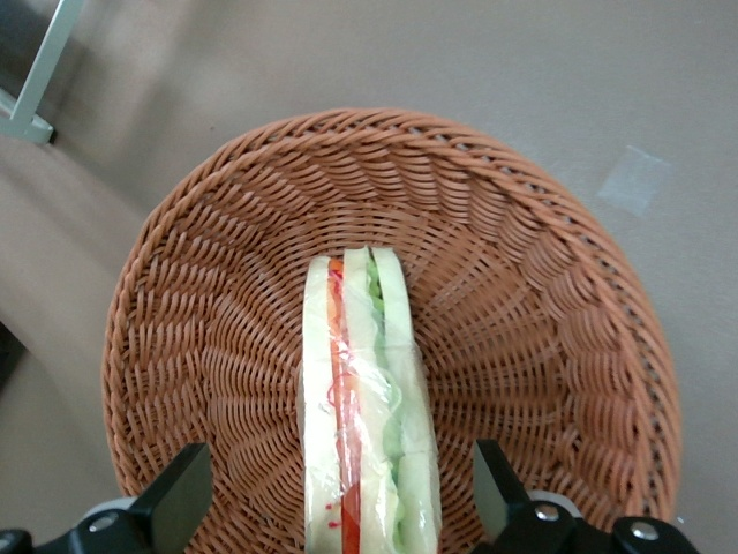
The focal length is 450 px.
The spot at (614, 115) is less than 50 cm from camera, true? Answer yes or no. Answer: yes
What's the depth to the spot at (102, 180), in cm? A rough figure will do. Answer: approx. 32 cm
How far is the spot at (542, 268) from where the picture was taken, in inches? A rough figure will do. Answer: approx. 8 in
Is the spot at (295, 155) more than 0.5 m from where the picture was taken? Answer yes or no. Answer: no
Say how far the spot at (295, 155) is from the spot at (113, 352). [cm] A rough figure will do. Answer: approx. 15 cm
